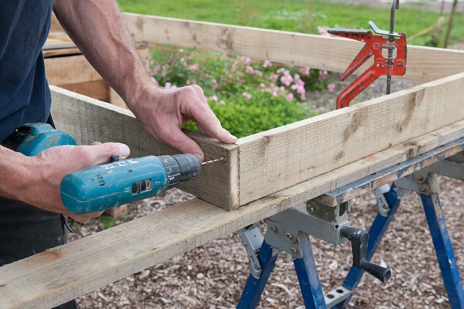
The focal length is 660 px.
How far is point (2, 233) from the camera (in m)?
1.20
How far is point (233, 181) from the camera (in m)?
1.02
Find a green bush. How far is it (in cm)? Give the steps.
Pixel: (256, 112)
Edges: (184, 124), (317, 111)
Span in pixels = sqrt((317 - 184)^2 + (124 - 111)^2) = 134 px
Real span: about 48.5 cm
Depth = focal length * real span / span in pixels = 660 * 48.5 / 134 = 238.9 cm
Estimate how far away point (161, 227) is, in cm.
98.6
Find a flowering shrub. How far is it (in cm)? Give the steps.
Pixel: (242, 88)
Edges: (150, 68), (331, 91)
Span in pixels = sqrt((331 - 150)^2 + (91 - 68)^2) = 182 px
Real span: about 83.7 cm
Depth = focal length * real span / span in pixels = 660 * 83.7 / 182 = 303.5 cm
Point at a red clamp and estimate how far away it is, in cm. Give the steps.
Pixel: (379, 58)
Edges: (337, 108), (393, 32)
Span in pixels = sqrt((393 - 337)^2 + (108 - 32)^2) = 94 px
Real span: about 18.3 cm
Depth = focal length * real span / span in pixels = 660 * 18.3 / 94 = 128.5 cm
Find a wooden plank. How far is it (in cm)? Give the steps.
Pixel: (142, 144)
Edges: (51, 100), (236, 184)
Span in pixels = sqrt((236 - 51)^2 + (184 - 100)^2) = 203 px
Real span: about 36.3 cm
Depth = focal length * real span / span in pixels = 660 * 36.3 / 203 = 118.0 cm
